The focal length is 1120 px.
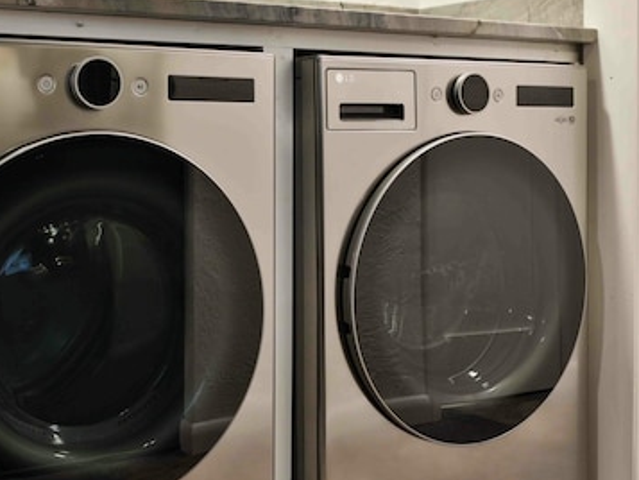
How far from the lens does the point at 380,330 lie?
1.83 metres

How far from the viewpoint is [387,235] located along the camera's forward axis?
1.84 m

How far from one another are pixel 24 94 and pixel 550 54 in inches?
42.0

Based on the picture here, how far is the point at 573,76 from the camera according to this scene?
2.13 m

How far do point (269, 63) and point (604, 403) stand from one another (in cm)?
97

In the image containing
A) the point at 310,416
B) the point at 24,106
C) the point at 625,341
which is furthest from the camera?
the point at 625,341

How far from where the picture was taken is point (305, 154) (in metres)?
1.80

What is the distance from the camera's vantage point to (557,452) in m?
2.12

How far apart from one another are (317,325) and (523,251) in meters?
0.45

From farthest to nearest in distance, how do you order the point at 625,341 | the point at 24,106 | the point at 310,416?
the point at 625,341
the point at 310,416
the point at 24,106

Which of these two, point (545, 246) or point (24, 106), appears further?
point (545, 246)

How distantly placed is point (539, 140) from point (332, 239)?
0.50 metres

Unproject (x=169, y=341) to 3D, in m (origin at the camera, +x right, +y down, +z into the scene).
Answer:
(-0.22, 0.15, 1.63)

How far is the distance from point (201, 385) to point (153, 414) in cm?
9

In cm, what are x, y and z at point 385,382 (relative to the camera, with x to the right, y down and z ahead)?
(11, 23, 184)

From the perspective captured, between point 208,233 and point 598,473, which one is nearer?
point 208,233

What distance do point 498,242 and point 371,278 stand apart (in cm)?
29

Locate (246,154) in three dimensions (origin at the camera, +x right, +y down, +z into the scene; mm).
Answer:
(-112, -129, 1705)

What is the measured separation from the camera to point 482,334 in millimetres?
1978

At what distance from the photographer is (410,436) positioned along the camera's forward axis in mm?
1891

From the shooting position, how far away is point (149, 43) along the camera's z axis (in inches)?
65.2

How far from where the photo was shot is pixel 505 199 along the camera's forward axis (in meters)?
2.00
